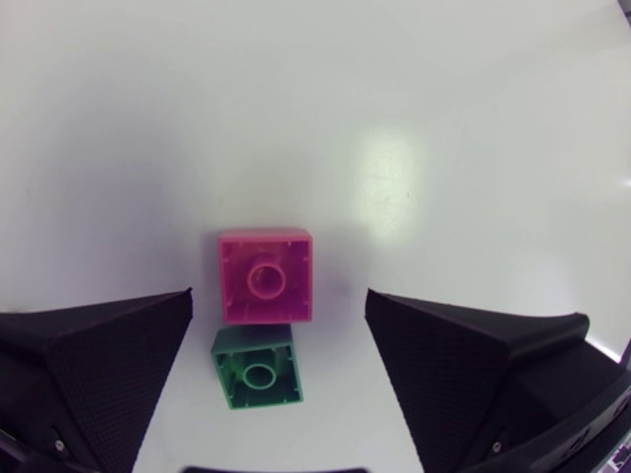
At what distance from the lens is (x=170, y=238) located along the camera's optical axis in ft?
0.385

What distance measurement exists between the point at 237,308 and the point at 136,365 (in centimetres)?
4.9

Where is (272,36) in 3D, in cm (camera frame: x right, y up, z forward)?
(-1.7, 8.7, 10.8)

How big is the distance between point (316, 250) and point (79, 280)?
0.118 m

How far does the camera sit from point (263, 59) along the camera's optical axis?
110 millimetres

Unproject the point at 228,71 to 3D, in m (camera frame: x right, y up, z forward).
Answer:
(-0.036, 0.070, 0.109)

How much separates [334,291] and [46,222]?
0.148m

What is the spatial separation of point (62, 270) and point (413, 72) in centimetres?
19.9

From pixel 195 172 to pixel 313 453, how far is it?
17.3 centimetres

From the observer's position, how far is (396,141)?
12.4cm

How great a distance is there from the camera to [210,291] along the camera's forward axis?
12.4cm

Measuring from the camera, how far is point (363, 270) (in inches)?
5.19

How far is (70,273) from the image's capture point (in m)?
0.112

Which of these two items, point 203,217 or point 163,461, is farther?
point 163,461

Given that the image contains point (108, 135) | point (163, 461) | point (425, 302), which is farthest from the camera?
point (163, 461)

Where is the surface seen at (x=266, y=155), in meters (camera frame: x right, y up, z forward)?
(-0.020, 0.033, 0.117)

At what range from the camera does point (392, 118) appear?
0.401 ft

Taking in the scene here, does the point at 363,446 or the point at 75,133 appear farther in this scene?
the point at 363,446

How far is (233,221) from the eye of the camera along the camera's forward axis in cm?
12.0

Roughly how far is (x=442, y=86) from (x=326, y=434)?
0.196 m

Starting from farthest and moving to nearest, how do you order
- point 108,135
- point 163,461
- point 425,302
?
point 163,461, point 108,135, point 425,302

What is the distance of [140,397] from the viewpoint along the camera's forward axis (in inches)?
2.46
